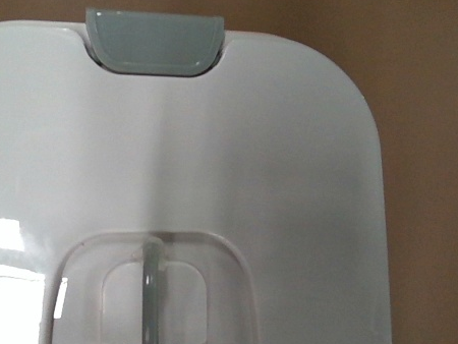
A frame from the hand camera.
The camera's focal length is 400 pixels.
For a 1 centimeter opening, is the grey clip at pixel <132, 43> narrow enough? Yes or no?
No
